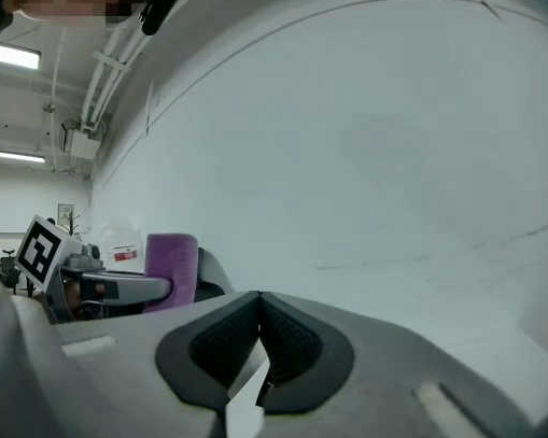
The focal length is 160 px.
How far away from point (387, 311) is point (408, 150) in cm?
44.8

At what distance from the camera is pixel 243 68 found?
0.608 metres

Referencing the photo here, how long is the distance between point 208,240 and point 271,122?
54.4 centimetres

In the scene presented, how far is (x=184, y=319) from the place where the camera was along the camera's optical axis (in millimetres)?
65

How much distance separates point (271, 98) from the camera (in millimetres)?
543

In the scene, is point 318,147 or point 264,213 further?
point 264,213

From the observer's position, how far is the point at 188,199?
0.736 metres

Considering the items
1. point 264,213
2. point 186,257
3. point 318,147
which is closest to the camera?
point 186,257

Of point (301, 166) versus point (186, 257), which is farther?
point (301, 166)

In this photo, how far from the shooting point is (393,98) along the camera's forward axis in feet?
1.198

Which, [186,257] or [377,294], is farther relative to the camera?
[377,294]

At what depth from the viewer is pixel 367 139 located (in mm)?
409

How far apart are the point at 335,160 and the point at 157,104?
1.486 meters

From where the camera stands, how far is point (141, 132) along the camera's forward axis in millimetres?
1107

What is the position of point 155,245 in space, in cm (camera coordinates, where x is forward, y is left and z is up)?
(17.2, 14.5, -3.4)

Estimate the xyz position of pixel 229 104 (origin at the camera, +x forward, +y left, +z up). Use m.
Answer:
(0.634, 0.195, 0.520)

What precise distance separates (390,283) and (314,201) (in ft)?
1.031

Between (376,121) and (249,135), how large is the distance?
0.441m

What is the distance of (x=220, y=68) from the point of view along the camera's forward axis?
0.679 metres

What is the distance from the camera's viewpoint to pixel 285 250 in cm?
51.7

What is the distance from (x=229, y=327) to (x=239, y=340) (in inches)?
0.70

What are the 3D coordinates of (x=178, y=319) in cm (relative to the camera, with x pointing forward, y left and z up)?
(6.4, 4.5, -4.9)

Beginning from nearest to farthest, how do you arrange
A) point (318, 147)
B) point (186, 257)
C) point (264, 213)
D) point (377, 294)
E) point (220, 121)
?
point (186, 257), point (377, 294), point (318, 147), point (264, 213), point (220, 121)
